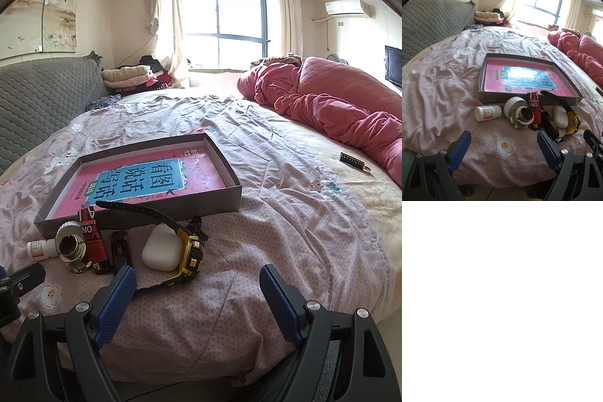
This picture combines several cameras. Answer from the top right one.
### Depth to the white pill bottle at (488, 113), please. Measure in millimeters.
Looks like 169 millimeters.

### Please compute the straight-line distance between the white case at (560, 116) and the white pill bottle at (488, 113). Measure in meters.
Looks like 0.172 meters.

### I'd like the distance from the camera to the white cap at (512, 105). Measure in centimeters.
About 17.6 centimeters.

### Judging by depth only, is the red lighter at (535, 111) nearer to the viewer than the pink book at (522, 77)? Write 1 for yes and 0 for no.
1

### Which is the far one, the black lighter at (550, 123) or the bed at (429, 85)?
The bed is deeper.

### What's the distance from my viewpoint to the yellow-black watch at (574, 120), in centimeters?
Roughly 18.5 centimeters from the viewpoint.

